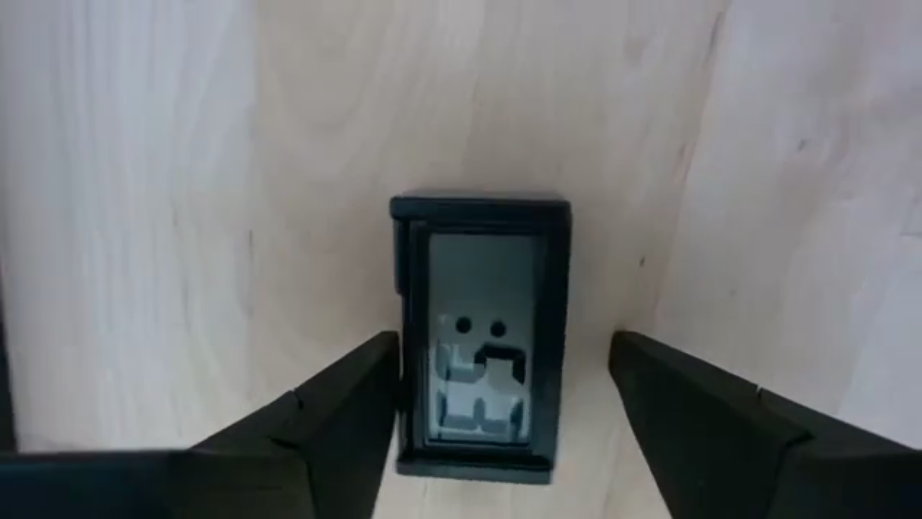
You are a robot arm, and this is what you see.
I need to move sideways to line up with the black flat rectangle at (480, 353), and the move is 0.007 m left.
